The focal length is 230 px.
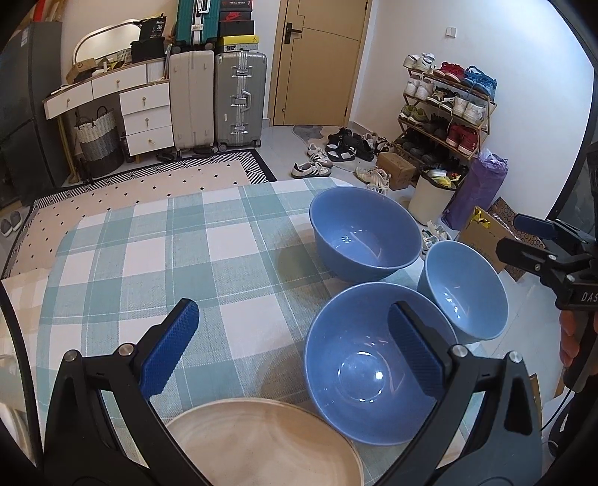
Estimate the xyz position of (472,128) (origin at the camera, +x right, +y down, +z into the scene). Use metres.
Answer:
(1.427, -0.833, 1.244)

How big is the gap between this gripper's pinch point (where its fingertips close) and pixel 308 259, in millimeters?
309

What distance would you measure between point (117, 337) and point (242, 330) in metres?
0.209

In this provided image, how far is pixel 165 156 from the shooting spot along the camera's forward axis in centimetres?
178.4

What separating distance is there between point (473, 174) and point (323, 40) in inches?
89.63

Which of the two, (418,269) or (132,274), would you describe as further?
(418,269)

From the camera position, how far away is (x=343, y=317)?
284 mm

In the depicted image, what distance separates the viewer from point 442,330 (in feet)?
0.776

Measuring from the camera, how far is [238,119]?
1817 mm

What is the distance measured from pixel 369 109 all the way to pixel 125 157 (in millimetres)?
2983

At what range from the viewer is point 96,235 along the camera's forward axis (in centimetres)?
39.0

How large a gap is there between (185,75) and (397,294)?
197.3 centimetres

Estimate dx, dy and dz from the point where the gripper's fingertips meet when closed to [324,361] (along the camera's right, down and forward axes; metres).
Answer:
(0.043, 0.132, 0.133)

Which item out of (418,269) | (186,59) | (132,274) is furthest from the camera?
(186,59)

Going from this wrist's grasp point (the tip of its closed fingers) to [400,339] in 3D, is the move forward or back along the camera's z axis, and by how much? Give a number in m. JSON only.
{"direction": "back", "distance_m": 0.038}

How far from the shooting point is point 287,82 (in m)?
2.342

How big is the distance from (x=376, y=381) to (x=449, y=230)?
1712 mm

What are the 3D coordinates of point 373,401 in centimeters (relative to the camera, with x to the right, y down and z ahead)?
(11.3, 23.2, 23.9)

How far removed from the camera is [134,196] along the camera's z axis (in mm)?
1354

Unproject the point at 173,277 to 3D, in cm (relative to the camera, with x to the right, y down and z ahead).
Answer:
(-20.8, 7.8, 36.1)

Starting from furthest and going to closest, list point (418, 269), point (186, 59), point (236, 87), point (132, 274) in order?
point (236, 87) → point (186, 59) → point (418, 269) → point (132, 274)

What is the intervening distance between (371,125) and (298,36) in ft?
4.945

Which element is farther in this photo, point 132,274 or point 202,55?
point 202,55

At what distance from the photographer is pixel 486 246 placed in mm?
999

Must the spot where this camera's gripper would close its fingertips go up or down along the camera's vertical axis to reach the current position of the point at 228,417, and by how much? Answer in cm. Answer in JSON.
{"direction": "down", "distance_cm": 18.0}

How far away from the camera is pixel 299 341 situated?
0.316 meters

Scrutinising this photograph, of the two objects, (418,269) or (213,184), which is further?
(213,184)
